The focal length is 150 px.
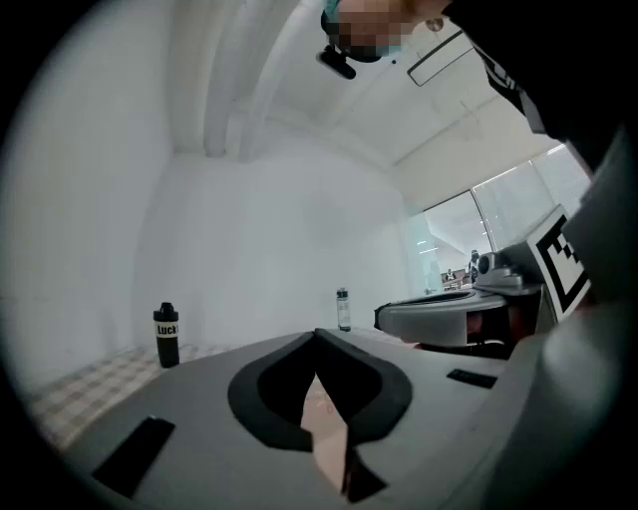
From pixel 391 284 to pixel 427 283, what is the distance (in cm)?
93.9

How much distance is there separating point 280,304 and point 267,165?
3.203ft

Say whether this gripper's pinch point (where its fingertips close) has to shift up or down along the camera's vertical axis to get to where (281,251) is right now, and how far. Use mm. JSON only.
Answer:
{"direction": "up", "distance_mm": 68}

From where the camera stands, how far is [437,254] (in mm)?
2303

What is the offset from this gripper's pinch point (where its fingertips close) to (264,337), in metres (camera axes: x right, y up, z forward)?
(-0.282, -0.375, 0.577)

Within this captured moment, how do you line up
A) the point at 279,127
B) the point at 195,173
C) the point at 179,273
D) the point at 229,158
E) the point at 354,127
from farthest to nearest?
1. the point at 354,127
2. the point at 279,127
3. the point at 229,158
4. the point at 195,173
5. the point at 179,273

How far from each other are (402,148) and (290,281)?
3022 millimetres

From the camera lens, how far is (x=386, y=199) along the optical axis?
181.8 centimetres

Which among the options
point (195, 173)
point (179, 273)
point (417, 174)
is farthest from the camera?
point (417, 174)

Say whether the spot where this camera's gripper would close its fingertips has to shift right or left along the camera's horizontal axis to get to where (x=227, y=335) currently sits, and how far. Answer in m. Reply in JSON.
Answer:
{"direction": "left", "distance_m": 0.440}

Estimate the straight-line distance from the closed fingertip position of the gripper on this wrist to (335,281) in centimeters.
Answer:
92.2

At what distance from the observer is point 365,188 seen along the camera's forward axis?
161.6 centimetres

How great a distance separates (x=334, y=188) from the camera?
4.299 feet

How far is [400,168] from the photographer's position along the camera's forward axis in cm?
250.4

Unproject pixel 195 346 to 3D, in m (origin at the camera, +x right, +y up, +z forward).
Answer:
(-0.547, -0.414, 0.495)

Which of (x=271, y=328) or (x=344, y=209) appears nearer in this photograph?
(x=271, y=328)

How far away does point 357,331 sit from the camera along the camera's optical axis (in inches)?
32.69

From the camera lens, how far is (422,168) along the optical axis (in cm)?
217.7

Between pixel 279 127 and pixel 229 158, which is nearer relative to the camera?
pixel 229 158

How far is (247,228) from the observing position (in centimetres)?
80.3

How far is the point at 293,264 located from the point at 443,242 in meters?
2.774

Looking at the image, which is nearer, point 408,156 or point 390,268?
point 390,268

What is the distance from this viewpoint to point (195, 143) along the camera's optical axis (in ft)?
2.234

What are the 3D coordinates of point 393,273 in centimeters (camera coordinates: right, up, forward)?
(75.8, -19.7, 141.2)

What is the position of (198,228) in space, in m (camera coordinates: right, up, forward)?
(-0.625, 0.133, 0.659)

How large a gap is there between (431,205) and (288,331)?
2895 mm

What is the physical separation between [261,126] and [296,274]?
0.921 meters
